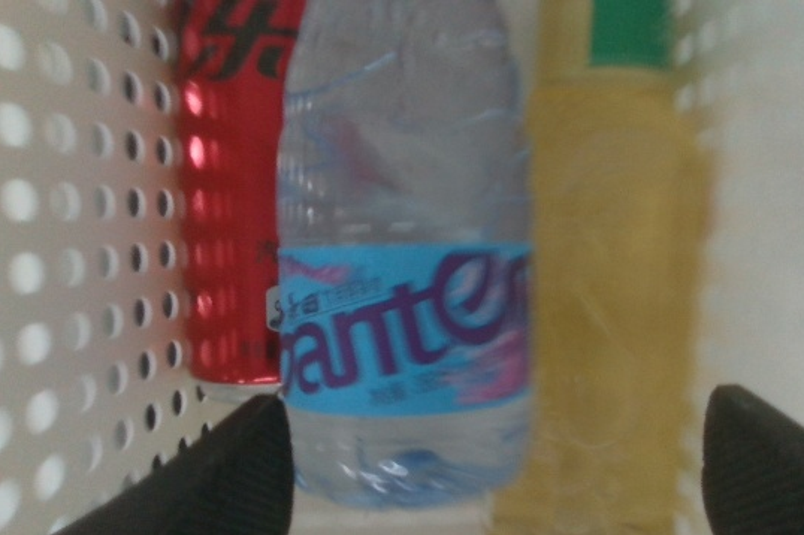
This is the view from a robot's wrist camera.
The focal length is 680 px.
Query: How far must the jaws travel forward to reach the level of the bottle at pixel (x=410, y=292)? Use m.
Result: Approximately 0.042 metres
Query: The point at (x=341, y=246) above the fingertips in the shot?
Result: Yes
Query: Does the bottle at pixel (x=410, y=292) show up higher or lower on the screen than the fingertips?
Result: Higher
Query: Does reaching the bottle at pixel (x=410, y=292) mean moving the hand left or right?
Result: Left
